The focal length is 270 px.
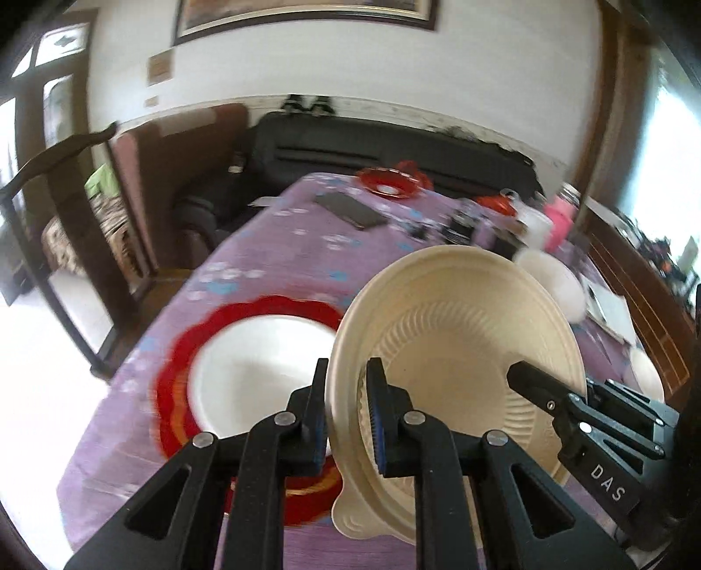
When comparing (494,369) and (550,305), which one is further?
(494,369)

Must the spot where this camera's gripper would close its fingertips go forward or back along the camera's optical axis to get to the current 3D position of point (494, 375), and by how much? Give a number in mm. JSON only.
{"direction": "forward", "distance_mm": 19}

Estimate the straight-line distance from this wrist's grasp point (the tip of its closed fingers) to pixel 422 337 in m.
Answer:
0.048

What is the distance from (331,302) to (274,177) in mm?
1367

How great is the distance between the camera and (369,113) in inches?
55.73

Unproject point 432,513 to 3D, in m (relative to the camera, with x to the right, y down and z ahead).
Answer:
(0.017, 0.046, 0.041)

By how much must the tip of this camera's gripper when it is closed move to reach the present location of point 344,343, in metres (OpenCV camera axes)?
(-0.002, -0.016, -0.029)

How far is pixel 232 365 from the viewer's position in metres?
0.192

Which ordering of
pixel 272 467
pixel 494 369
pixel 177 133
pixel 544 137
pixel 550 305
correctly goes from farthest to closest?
pixel 544 137 → pixel 177 133 → pixel 494 369 → pixel 550 305 → pixel 272 467

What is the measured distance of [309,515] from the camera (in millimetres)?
124

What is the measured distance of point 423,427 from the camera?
72 mm

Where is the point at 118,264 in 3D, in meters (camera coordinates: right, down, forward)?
(-0.622, -0.082, 0.524)

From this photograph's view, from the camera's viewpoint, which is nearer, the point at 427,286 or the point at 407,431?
the point at 407,431

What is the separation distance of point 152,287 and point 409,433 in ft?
2.896

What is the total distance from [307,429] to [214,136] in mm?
1637

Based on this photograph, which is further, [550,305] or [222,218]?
[222,218]

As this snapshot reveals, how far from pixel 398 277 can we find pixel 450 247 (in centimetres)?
3.5

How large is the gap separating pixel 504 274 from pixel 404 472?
4.66 inches

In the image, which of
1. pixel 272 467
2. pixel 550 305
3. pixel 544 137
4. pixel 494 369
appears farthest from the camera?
pixel 544 137

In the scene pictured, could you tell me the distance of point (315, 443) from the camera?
0.070 meters

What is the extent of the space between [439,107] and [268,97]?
1.121 metres

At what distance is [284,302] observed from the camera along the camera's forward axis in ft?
0.854

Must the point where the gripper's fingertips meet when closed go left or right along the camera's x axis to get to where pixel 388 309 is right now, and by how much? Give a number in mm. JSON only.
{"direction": "right", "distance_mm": 19}

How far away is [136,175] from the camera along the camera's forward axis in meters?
0.797

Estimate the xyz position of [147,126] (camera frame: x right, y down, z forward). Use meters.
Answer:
(-0.876, -0.727, 0.741)

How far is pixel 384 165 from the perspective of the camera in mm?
1375

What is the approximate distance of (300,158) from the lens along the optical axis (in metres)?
1.396
